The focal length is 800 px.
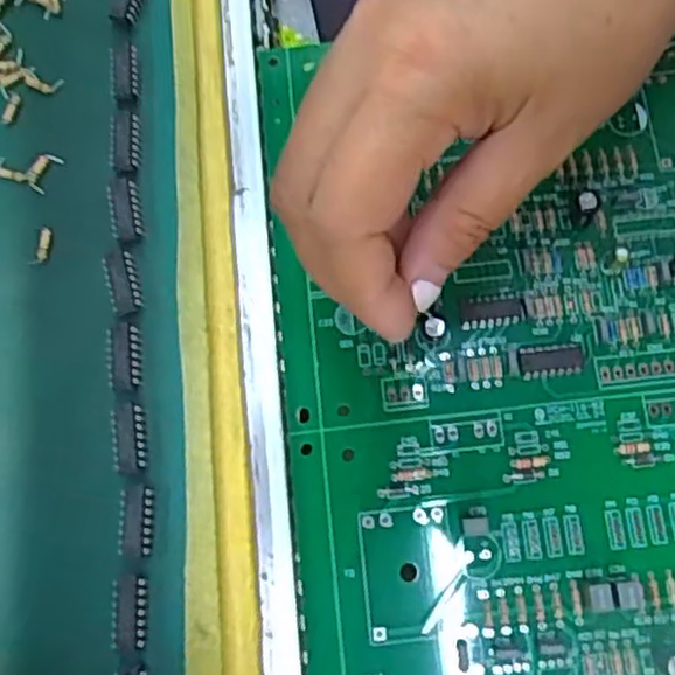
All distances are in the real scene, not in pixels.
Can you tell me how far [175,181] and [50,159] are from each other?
0.041 m

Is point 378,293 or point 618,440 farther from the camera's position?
point 618,440

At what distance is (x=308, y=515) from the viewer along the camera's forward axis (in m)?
0.242

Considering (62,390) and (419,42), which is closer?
(419,42)

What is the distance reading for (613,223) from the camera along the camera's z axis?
25.2cm

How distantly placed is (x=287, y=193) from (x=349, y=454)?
0.284 feet

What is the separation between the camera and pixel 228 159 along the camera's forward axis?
256 mm

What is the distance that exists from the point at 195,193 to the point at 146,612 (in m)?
0.122

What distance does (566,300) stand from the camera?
248mm

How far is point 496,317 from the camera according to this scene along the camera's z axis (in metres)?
0.246

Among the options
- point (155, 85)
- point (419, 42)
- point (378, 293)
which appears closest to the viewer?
point (419, 42)

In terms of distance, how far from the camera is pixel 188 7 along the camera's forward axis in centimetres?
26.7

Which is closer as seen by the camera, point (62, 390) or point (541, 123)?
point (541, 123)

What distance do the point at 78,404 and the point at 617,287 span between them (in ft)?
0.547

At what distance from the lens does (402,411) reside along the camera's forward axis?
0.245 meters

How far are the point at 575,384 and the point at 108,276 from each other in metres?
0.144

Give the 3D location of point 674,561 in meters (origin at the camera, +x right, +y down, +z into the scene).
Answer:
(0.097, 0.064, 0.230)

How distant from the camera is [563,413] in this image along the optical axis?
0.241 metres

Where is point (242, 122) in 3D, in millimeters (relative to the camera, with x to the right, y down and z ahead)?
(-32, -72, 265)

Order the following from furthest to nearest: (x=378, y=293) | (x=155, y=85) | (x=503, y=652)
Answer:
1. (x=155, y=85)
2. (x=503, y=652)
3. (x=378, y=293)

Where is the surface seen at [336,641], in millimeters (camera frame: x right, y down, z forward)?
(0, 86, 233)

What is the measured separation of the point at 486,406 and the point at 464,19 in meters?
0.119

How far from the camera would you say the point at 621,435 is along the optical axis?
23.7cm
